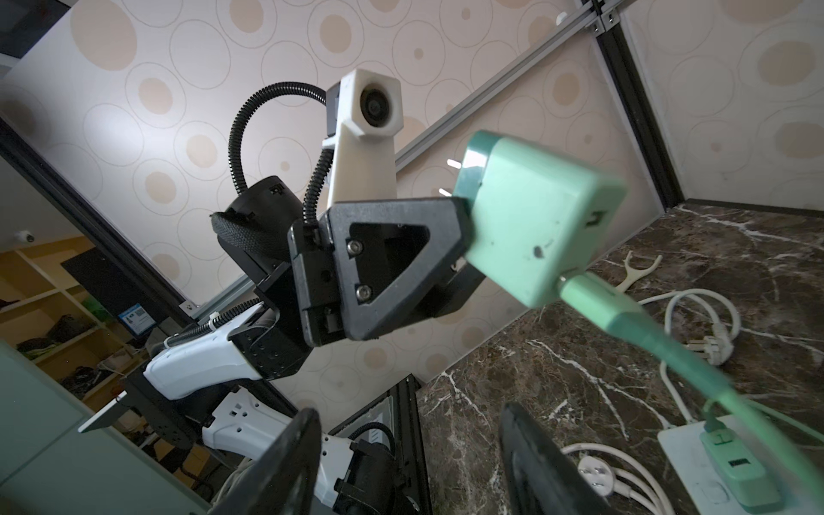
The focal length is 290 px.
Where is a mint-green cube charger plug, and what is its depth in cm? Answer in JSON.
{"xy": [542, 202], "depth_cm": 7.8}
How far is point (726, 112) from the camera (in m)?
0.488
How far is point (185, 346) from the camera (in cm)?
30.4
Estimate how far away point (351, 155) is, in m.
0.178
